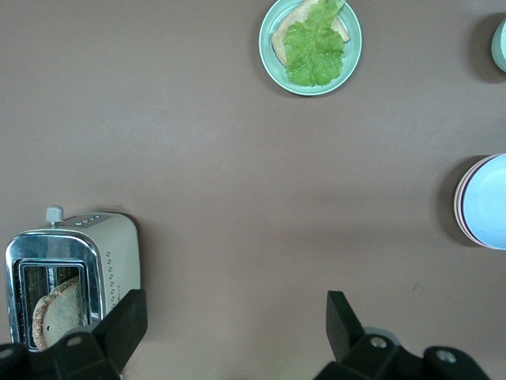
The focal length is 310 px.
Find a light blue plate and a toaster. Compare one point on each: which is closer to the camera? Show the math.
Light blue plate: pixel (484, 203), depth ≈ 60.3 cm
Toaster: pixel (90, 248), depth ≈ 47.9 cm
Depths: 47.9 < 60.3
Closer: toaster
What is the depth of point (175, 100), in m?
0.616
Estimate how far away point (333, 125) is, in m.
0.624
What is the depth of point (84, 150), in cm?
62.8
